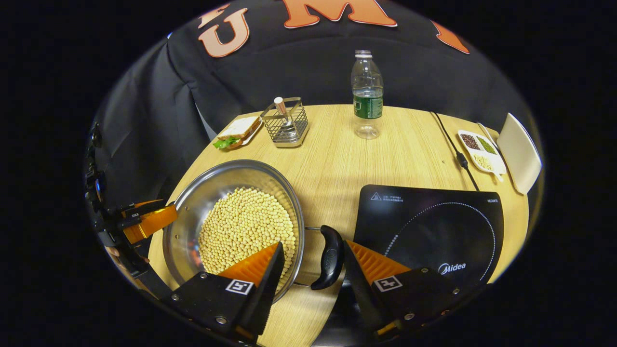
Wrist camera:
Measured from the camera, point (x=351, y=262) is 0.105 m away.
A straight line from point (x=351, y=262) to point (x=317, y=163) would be 0.247 m long.
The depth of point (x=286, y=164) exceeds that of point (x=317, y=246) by 0.128 m.
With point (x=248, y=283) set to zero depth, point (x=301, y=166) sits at 0.266 m.
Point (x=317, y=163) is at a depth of 0.325 m.
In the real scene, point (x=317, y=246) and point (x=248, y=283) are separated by 0.167 m, point to point.
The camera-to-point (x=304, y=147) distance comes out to 0.367 m.
